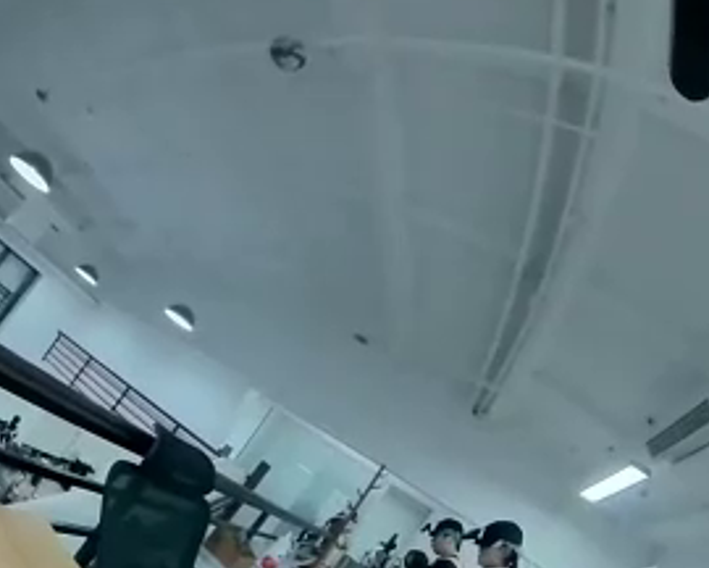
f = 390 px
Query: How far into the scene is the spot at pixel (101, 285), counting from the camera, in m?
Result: Roughly 5.633 m
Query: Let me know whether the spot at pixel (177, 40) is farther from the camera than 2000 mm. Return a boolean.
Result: True
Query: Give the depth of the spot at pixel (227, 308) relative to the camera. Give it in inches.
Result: Roughly 221.9 in
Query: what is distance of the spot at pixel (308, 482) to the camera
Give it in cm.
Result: Roughly 520.6 cm
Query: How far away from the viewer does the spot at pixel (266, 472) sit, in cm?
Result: Roughly 512.7 cm
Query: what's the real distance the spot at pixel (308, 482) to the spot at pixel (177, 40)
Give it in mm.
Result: Roughly 5309 mm
